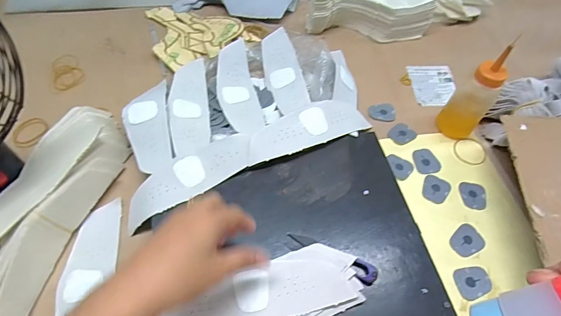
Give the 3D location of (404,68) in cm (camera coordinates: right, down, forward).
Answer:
(20.6, -14.8, 58.6)

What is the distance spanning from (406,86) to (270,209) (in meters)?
0.32

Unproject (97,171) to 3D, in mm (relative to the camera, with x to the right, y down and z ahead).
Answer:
(-224, 16, 431)

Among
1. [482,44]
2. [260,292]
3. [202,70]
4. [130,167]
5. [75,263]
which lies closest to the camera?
[260,292]

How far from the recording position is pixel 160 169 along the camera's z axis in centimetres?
43.2

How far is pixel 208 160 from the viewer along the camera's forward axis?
0.44 meters

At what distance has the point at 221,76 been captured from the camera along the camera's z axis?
0.54 metres

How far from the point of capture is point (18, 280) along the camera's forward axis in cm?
35.2

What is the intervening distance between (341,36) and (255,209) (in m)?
0.38

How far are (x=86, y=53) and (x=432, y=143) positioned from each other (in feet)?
1.86

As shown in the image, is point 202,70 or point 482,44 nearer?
point 202,70

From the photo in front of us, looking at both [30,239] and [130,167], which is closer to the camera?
[30,239]

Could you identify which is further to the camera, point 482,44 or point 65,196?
point 482,44

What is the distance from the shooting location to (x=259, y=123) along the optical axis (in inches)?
18.89

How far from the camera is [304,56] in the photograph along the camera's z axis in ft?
1.74

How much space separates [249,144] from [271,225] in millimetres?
107

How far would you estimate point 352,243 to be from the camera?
39.5cm

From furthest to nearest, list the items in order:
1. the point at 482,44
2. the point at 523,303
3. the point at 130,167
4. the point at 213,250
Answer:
the point at 482,44 → the point at 130,167 → the point at 213,250 → the point at 523,303

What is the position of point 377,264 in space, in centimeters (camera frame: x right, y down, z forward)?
(10.5, 11.6, 38.2)

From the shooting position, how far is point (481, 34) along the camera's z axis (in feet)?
2.13

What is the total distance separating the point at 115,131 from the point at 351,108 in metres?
0.33

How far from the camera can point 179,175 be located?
1.411 feet

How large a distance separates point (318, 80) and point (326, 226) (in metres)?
0.21
